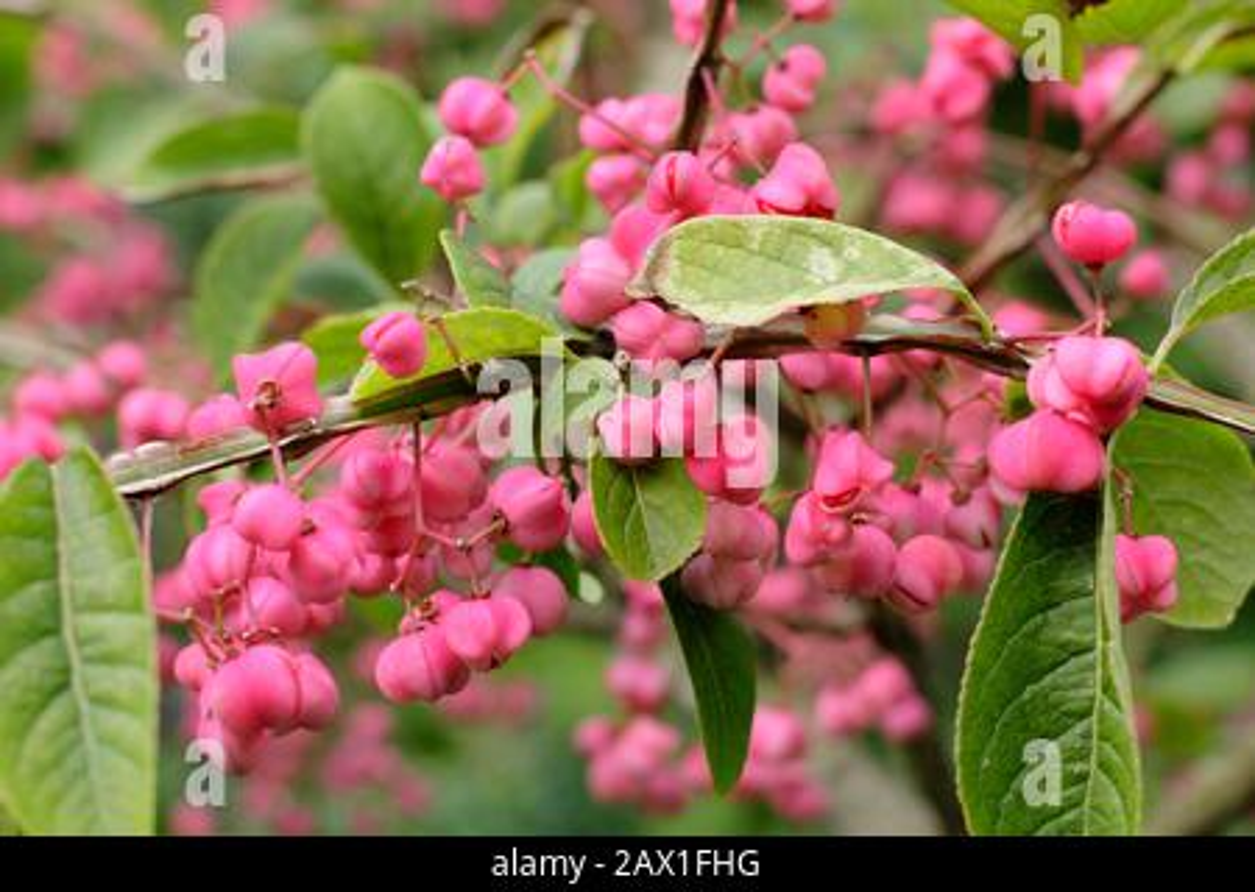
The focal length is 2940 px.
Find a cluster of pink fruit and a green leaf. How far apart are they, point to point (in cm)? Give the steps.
Cluster of pink fruit: pixel (355, 553), depth ≈ 34.5 cm
Green leaf: pixel (779, 268), depth ≈ 32.2 cm
Gap across the image ≈ 5.8 cm
Depth gap = 34.5 - 32.2 = 2.3 cm
Total distance = √(gap across the image² + depth gap²) = √(5.8² + 2.3²) = 6.2 cm
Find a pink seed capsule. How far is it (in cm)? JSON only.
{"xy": [1047, 458], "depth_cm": 32.6}
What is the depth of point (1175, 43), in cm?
44.2
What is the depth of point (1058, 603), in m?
0.335
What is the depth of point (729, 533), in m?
0.345
